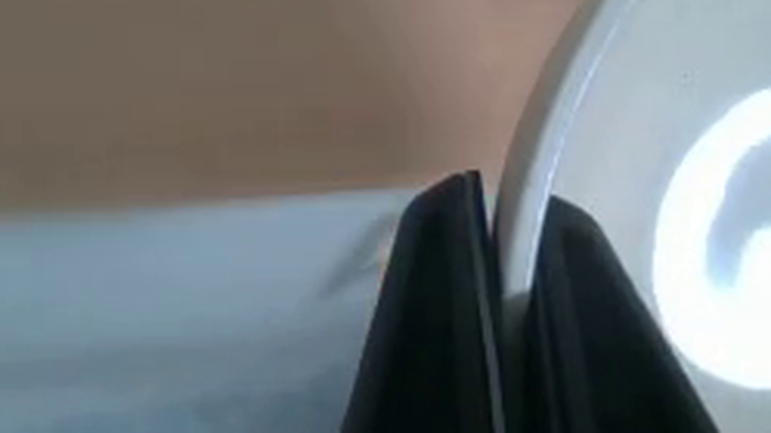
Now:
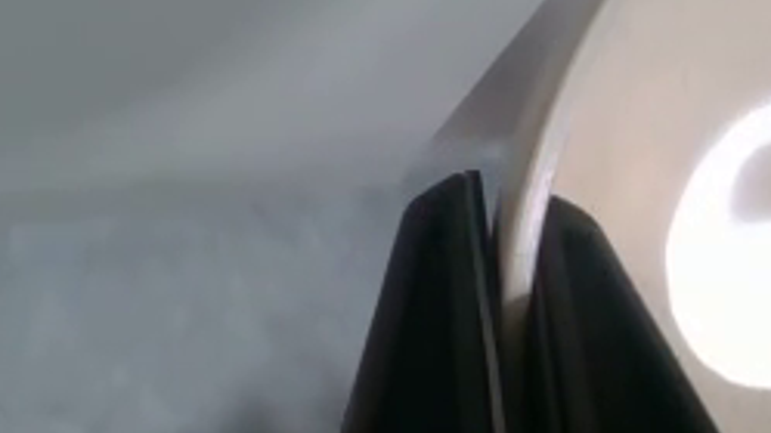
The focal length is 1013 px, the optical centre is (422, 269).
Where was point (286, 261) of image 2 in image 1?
out of view
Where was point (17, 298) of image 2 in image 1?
out of view
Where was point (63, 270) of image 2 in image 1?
out of view
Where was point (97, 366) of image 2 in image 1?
out of view
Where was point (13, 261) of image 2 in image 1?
out of view
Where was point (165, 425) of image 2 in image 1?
out of view
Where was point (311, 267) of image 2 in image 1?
out of view
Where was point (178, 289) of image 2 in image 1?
out of view
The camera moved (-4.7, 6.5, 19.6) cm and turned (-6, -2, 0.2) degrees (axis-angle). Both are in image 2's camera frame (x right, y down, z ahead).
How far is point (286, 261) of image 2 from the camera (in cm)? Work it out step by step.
In image 1: out of view, so can't triangulate
Estimated depth ≈ 79.5 cm
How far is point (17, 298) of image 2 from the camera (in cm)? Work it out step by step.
In image 1: out of view, so can't triangulate
Estimated depth ≈ 74.0 cm
